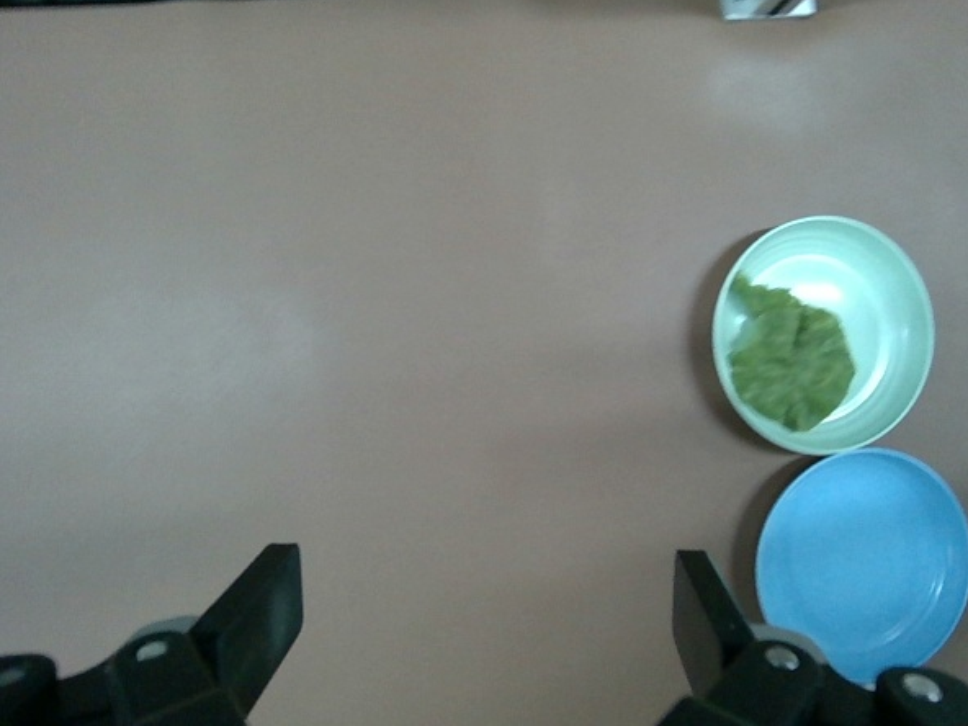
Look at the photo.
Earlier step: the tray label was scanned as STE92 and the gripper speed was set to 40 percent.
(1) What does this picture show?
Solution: It shows a robot gripper over a greyish-brown surface with a green bowl holding a leafy green piece and a blue dish beside it.
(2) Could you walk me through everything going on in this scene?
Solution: A light green bowl with a leafy green piece inside sits on the right side of a plain greyish-brown surface, next to a blue dish. Two black gripper fingers reach in from the bottom corners, and part of a small silvery object shows at the top edge. The rest of the surface is mostly empty.
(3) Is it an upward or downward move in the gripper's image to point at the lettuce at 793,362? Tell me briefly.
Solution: Head up to aim at the lettuce at 793,362.
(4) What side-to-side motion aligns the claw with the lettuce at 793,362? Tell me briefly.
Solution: Something like 0.234m to the right.
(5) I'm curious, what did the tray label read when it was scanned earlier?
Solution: It read STE92.
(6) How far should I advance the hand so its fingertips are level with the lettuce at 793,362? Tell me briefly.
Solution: The lettuce at 793,362 is 0.372m ahead.
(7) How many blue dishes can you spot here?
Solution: There is one blue dish.
